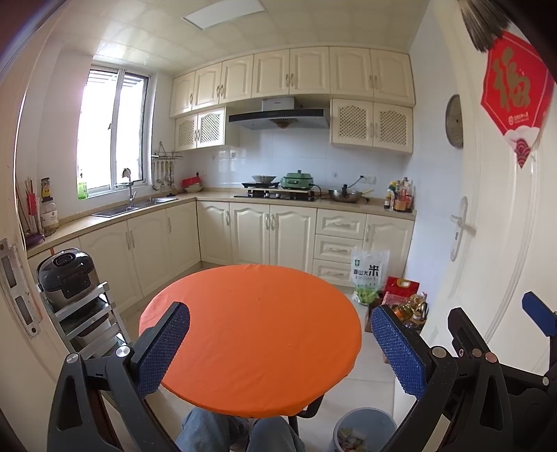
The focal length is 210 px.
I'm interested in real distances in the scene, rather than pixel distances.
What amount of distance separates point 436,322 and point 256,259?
6.697 ft

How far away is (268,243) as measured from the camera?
2.376 metres

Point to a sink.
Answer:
[138,206]

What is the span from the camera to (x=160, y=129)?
236.5cm

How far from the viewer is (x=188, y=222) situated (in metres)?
2.561

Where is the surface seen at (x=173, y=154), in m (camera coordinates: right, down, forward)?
(-1.455, -1.186, 2.683)

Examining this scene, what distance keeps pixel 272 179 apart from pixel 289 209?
446 millimetres

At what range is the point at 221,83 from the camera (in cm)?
213.3

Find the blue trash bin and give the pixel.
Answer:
(364,431)

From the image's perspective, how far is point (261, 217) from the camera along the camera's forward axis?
2.327 m

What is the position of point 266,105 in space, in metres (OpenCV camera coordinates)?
(-0.127, -1.460, 2.108)

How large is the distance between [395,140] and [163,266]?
2.752 m

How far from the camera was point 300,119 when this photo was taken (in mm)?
2082

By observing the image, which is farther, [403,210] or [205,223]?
[205,223]

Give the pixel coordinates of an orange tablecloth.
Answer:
(251,334)

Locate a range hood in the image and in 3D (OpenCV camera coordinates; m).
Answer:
[279,113], at (0.009, -1.276, 1.997)

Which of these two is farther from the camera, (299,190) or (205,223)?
(205,223)

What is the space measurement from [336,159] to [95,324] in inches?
104.03

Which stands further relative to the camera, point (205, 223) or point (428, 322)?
point (205, 223)

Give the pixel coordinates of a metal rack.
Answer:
[87, 320]

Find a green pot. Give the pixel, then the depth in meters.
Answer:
(296, 181), 2.185 meters

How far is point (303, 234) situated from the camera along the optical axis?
2.196m

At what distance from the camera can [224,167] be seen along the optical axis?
2.902 meters
